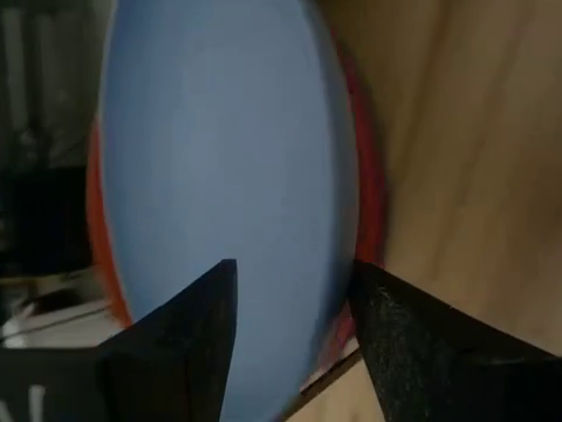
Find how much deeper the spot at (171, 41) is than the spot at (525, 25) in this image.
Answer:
0.03 m
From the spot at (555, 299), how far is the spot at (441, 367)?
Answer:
0.13 m
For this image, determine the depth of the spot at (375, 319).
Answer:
0.09 m
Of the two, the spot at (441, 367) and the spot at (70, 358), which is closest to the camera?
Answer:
the spot at (70, 358)
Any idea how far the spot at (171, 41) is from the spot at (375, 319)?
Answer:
0.16 m
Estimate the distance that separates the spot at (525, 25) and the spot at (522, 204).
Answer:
0.07 m
